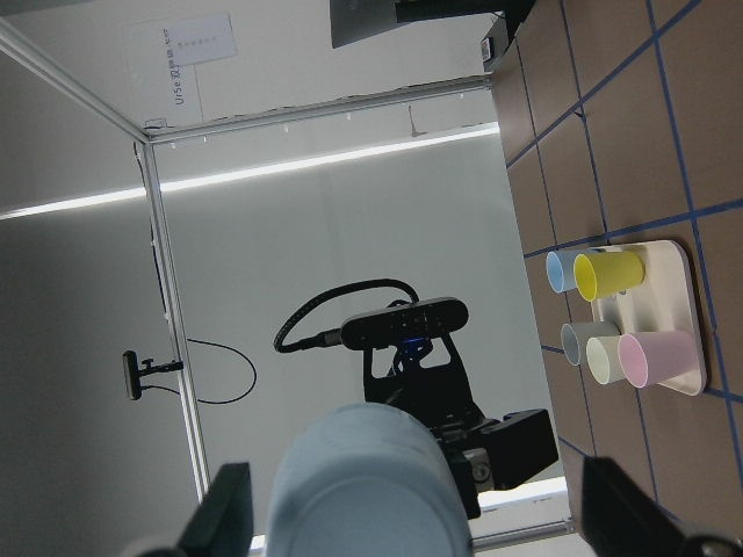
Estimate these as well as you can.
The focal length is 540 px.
the pink cup aperture needed (centimeters) ... 6.6
the pink cup camera distance (centimeters) ... 71.8
